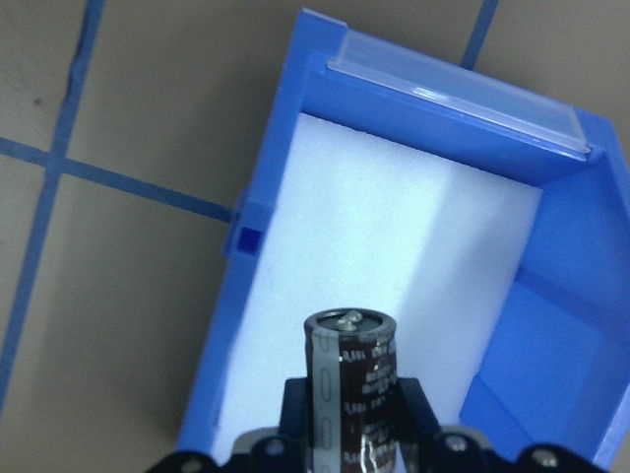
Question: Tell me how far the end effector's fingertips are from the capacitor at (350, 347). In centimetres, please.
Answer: 3.2 centimeters

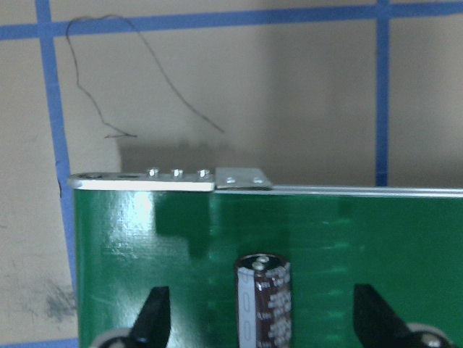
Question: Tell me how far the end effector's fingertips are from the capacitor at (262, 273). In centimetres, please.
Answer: 2.2 centimeters

